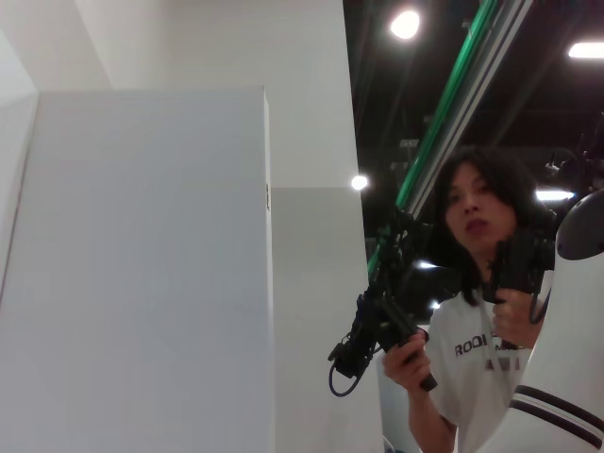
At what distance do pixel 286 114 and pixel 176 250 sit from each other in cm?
150.2

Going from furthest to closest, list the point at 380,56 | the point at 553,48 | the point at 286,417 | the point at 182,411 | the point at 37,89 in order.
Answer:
1. the point at 380,56
2. the point at 553,48
3. the point at 286,417
4. the point at 37,89
5. the point at 182,411

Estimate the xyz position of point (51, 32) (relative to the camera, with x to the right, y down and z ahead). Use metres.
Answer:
(-0.465, -0.376, 1.107)

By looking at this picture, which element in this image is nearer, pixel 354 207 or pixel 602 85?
pixel 354 207

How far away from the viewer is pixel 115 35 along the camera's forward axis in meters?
1.595

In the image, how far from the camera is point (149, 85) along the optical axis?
2.060 metres

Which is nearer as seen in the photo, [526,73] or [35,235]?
[35,235]

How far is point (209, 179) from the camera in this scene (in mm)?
928

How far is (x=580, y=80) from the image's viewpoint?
13.406ft

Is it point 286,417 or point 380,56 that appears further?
point 380,56

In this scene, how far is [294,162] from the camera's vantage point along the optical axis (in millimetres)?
2191

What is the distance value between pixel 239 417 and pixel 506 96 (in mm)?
3985

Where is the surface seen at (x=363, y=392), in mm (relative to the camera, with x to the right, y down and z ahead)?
(215, 517, 1829)

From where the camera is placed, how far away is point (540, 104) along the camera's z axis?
14.271ft

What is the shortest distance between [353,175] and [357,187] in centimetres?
5.5

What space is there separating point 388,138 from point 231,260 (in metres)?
4.581

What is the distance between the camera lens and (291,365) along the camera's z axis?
1.863 metres

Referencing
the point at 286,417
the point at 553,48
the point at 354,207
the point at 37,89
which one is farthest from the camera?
the point at 553,48

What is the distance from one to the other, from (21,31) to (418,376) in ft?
2.883

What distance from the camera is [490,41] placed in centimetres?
321.4

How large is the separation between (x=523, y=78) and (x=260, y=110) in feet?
11.575

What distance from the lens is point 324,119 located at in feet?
7.476

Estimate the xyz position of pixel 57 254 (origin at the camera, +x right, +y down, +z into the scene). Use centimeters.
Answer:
(-35.5, 3.7, 86.1)
